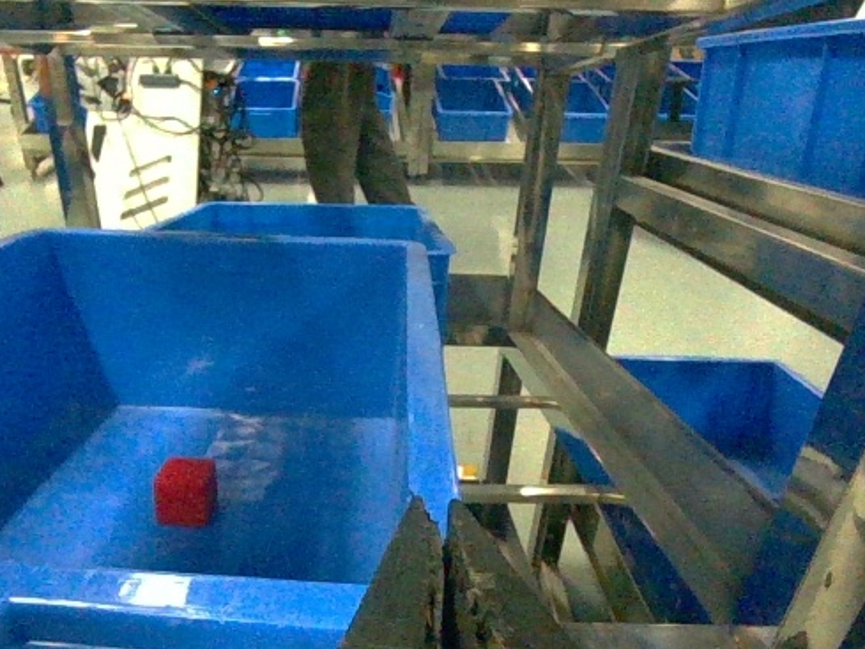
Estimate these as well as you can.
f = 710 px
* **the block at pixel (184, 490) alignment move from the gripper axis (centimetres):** left by 14.2 / down by 25.3
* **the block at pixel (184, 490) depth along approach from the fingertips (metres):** 0.300
